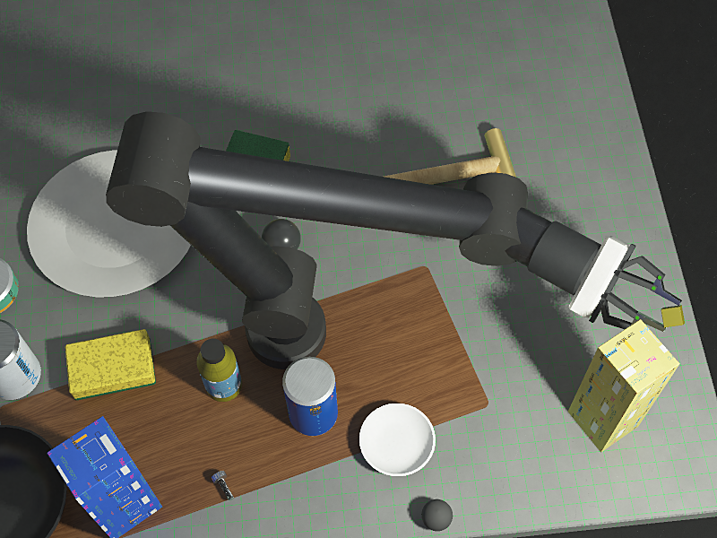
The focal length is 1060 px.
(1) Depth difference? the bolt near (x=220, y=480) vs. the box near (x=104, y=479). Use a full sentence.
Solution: Subtracting the depth of the box near (x=104, y=479) from that of the bolt near (x=220, y=480) gives 0.6ft.
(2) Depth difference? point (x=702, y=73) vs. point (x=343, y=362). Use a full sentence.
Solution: Subtracting the depth of point (x=343, y=362) from that of point (x=702, y=73) gives 4.0ft.
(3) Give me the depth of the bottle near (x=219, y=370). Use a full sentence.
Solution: The depth at the bottle near (x=219, y=370) is 4.5ft.
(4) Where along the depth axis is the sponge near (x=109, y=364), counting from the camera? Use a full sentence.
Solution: The sponge near (x=109, y=364) lies at roughly 4.7ft from the camera.
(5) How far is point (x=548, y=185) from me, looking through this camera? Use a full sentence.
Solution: Relative to the camera, point (x=548, y=185) sits at a depth of 5.2ft.
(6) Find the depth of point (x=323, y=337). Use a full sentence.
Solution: Point (x=323, y=337) sits 4.8ft from the camera.
